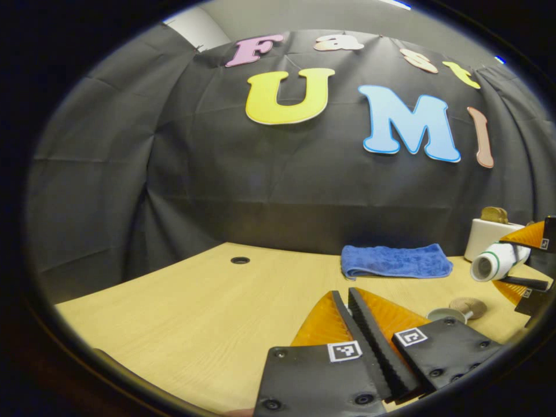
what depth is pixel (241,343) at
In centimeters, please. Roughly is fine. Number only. 19
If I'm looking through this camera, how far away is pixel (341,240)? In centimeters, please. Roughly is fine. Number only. 59
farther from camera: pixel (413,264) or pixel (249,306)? pixel (413,264)
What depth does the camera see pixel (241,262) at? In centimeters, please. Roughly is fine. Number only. 52
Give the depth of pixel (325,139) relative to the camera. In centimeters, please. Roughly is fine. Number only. 57
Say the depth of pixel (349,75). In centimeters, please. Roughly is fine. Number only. 53
